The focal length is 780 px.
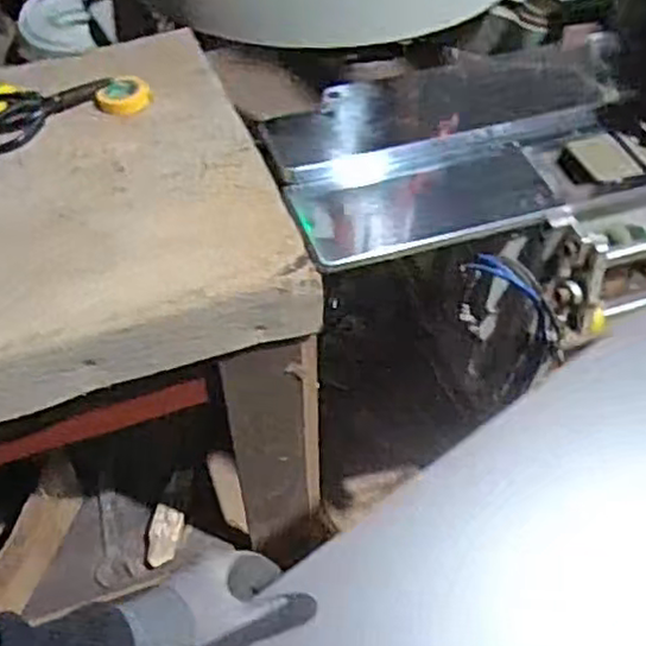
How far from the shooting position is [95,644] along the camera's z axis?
479 mm

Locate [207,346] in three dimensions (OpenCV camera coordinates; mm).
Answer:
(-123, 25, 822)

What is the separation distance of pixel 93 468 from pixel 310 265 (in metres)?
0.655

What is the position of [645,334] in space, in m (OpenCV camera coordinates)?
(0.289, 0.011, 0.702)

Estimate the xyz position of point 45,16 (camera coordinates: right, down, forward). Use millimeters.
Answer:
(-793, -873, 2280)

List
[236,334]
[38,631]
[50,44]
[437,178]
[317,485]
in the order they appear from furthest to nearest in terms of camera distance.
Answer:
1. [50,44]
2. [437,178]
3. [317,485]
4. [236,334]
5. [38,631]

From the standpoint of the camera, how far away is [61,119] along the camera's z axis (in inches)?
38.02

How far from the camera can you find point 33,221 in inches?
32.76

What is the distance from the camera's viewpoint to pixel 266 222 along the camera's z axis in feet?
2.753

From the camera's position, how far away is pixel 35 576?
1.161 m

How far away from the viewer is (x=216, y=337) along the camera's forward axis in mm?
821

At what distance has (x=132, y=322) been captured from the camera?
76.1cm

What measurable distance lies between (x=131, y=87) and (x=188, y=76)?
0.084m

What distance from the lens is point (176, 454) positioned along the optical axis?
1.366 metres

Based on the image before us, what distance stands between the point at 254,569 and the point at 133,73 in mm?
703

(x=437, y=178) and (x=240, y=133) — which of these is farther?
(x=437, y=178)

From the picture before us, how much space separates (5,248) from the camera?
0.801 metres

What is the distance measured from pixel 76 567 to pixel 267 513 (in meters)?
0.357

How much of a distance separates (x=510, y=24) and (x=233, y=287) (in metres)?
0.677

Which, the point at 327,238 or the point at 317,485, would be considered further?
the point at 327,238

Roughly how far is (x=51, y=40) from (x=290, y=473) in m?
1.779

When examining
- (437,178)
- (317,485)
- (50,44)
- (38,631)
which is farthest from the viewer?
(50,44)
